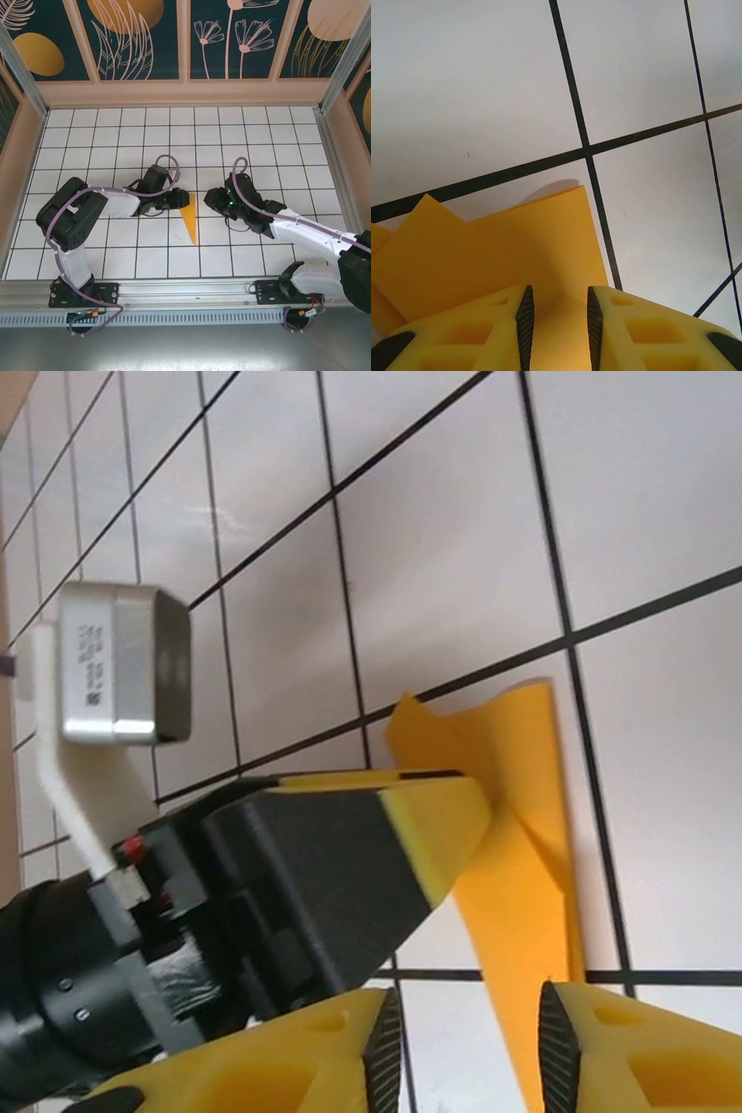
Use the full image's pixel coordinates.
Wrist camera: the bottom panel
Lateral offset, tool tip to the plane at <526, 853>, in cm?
Roughly 2 centimeters right.
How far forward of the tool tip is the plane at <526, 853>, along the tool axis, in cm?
11 centimeters forward.
